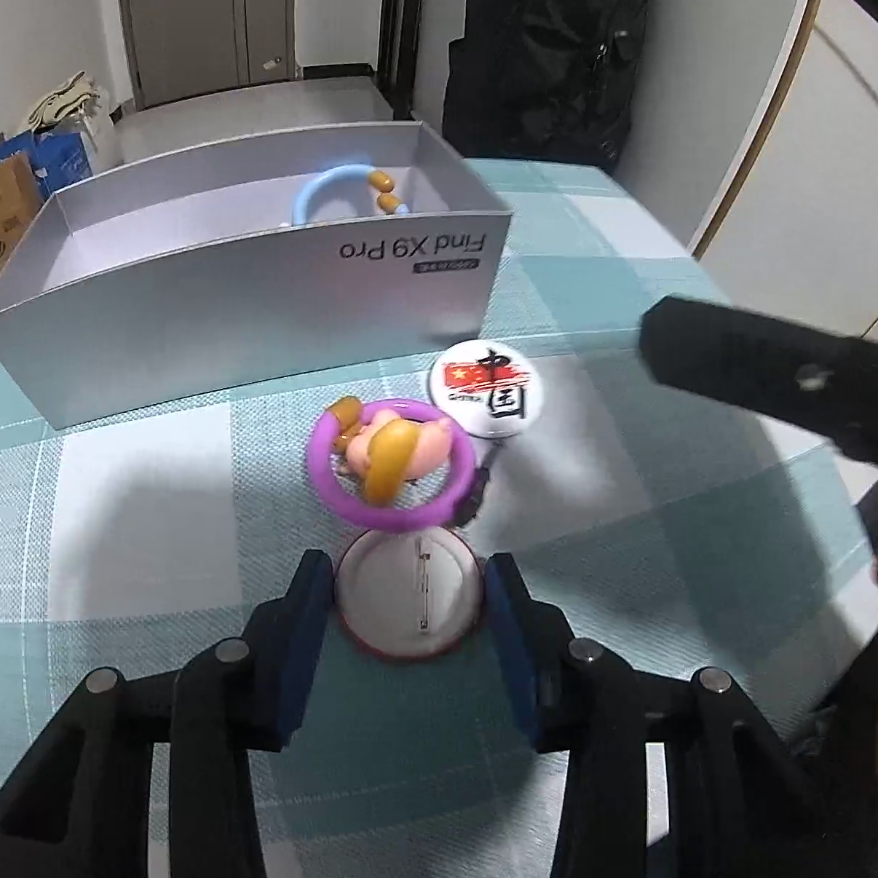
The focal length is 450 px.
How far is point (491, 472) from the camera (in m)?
0.148
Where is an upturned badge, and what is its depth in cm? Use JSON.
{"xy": [410, 592], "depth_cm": 11.5}
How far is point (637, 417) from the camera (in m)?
0.166
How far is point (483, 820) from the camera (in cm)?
9.2
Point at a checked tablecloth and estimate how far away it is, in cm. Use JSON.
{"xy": [130, 543], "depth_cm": 12.5}
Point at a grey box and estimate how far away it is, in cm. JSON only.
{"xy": [232, 325], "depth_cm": 13.3}
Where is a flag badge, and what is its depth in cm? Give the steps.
Location: (488, 390)
Edges: (445, 351), (531, 424)
Size in pixels = √((531 − 445)² + (424 − 351)²) = 113 px
True size ≈ 4.2 cm
Depth = focal length × true size / size in pixels = 450 × 4.2 / 113 = 16.7 cm
